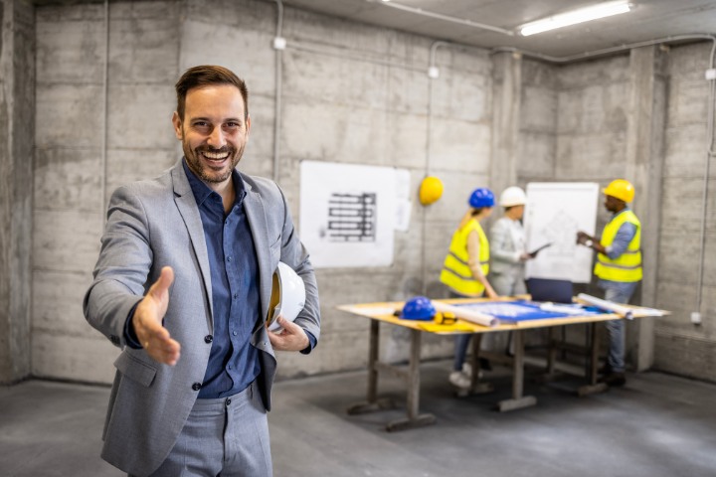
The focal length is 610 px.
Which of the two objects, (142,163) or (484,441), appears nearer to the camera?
(484,441)

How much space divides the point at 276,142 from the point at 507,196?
2.43 m

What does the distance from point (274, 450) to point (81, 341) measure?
2.36 m

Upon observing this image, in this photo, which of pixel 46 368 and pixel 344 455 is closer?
pixel 344 455

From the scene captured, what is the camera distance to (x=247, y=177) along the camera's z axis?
1.71 metres

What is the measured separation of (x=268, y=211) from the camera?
1.67 meters

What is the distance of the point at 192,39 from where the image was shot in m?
5.16

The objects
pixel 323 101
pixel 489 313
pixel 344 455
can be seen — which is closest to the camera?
pixel 344 455

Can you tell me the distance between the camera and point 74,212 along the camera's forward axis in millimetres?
5387

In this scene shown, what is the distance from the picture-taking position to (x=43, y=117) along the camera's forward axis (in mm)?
5434

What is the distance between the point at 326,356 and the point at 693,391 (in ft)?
11.7

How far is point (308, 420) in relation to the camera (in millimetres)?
4703

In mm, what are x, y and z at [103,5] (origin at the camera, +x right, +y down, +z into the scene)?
(-2183, -2004, 5273)

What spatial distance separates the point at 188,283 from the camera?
54.1 inches

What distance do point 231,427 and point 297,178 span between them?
4.40m

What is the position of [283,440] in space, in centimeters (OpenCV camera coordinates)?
(-51, 141, 426)

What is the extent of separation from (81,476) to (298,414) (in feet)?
5.51

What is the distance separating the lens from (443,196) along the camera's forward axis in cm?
683

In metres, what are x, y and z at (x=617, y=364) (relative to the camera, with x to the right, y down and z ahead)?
(2.57, 1.25, 6.09)

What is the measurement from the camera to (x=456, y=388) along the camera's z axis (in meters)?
5.69

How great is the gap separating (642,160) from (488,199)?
6.55 feet

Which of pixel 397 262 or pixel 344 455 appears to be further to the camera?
pixel 397 262

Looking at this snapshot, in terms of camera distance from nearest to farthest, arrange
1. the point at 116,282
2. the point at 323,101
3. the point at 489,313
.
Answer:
the point at 116,282 → the point at 489,313 → the point at 323,101
